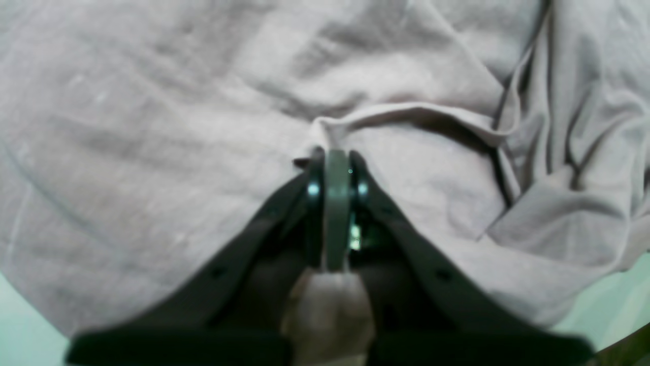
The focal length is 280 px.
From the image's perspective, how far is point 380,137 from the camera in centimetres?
13.3

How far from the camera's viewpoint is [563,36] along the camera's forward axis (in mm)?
138

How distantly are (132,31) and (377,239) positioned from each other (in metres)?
0.114

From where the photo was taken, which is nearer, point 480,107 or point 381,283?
point 381,283

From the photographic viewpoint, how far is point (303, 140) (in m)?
0.124

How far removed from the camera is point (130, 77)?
0.104m

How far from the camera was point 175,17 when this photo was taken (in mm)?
101

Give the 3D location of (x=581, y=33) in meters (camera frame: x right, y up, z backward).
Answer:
(0.128, 0.077, -0.138)

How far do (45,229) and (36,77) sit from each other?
0.056 m

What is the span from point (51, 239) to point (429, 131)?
0.547 ft

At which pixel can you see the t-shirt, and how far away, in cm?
(407, 117), 13.3 cm

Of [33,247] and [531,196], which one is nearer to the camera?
[33,247]

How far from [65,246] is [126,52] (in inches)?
3.06

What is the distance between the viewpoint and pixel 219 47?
11.0cm

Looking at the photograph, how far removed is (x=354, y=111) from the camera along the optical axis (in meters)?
0.127

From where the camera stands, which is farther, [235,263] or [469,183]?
[469,183]

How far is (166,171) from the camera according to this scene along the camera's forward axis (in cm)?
11.2

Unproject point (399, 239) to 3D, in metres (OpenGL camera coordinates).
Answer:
(0.018, -0.014, -0.073)
